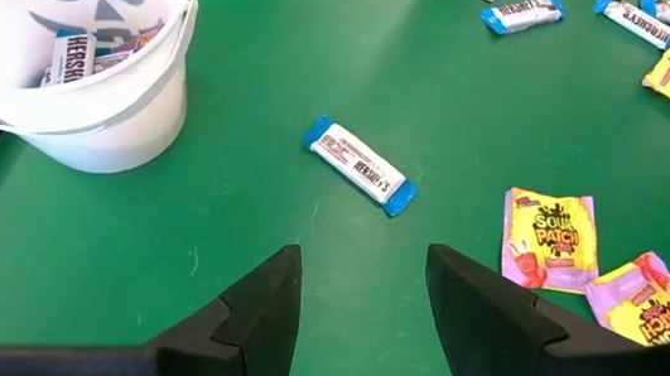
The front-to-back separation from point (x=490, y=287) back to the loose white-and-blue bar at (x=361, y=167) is 0.234 metres.
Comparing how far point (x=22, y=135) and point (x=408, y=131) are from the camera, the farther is point (x=408, y=131).
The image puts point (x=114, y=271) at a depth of 0.265 metres.
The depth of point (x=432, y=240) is 0.306 metres.
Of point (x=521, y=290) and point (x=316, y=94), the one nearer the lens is point (x=521, y=290).
